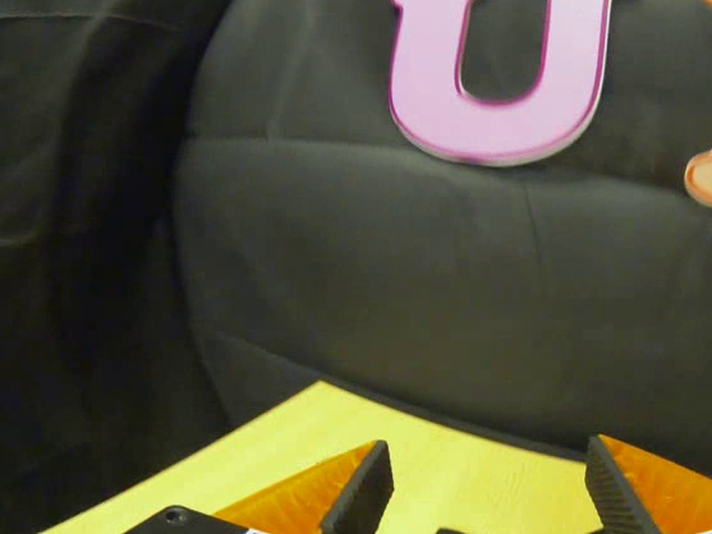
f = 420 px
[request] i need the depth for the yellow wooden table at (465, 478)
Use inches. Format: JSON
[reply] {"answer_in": 13.5}
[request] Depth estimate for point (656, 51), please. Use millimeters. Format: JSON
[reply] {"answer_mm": 261}
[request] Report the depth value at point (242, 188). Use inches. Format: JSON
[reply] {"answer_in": 23.9}
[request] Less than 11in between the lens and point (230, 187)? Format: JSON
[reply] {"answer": false}
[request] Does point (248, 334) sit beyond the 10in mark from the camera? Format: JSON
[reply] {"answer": true}
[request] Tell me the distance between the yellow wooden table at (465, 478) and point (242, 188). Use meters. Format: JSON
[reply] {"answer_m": 0.533}
